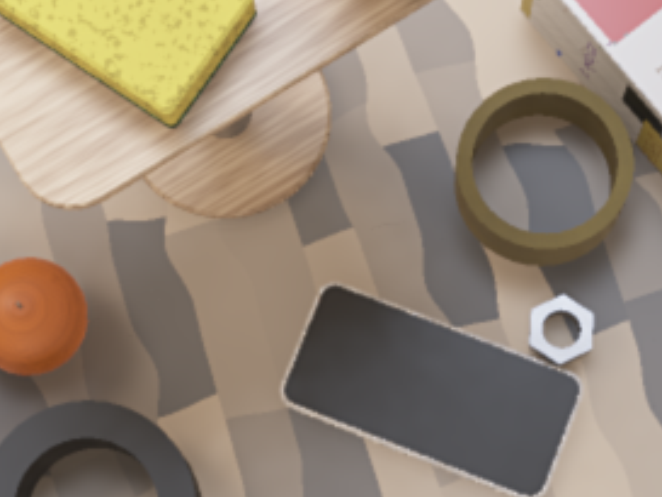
What's the z-distance of the sponge seen at <120, 1> from the camera? I need it in feet. Answer: Approximately 3.2 feet.
Depth to point <605, 204>, please. I need it in feet. Answer: Approximately 4.1 feet.
If you stretched a string from point <369, 316> straight to the sponge seen at <120, 1>, how long would it be? I need it in feet. Answer: Approximately 1.2 feet.
How far is point <190, 158> from where the picture was taken? I need it in feet. Answer: Approximately 4.3 feet.
